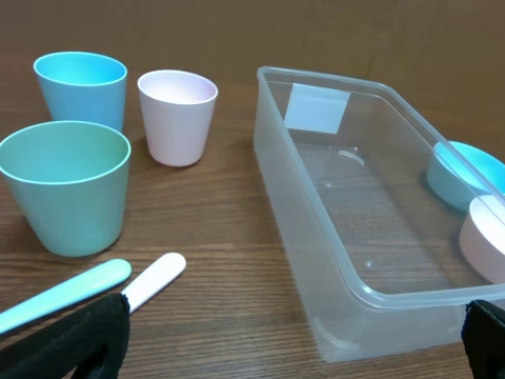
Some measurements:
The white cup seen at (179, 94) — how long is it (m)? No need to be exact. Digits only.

0.10

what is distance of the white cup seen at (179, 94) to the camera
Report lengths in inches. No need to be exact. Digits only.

15

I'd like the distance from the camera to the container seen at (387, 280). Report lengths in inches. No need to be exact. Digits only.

13

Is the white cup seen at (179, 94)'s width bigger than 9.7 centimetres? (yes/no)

No.

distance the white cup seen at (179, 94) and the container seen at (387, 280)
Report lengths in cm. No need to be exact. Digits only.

29

